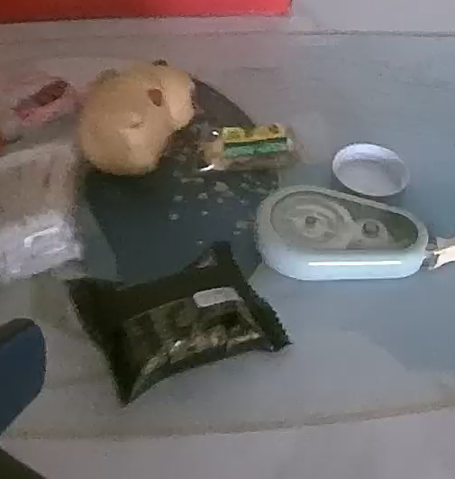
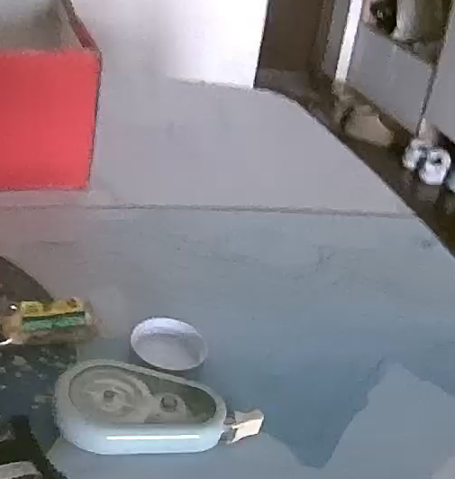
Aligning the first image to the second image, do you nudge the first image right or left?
Left.
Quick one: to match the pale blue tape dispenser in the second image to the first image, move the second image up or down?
Up.
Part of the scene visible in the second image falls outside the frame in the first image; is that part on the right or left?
Right.
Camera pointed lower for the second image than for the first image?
No.
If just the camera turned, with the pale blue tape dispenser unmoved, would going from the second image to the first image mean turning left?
Yes.
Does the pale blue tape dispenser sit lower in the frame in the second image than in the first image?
Yes.
